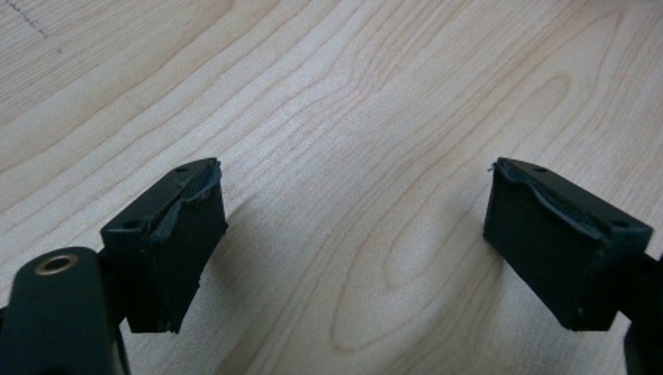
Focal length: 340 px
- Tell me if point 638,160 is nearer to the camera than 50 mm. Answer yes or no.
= No
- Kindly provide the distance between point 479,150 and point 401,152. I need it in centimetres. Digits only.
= 2.6
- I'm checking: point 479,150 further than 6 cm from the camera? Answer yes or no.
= Yes
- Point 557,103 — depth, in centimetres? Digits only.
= 12.1
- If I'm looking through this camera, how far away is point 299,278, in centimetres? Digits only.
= 9.6
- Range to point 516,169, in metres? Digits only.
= 0.084
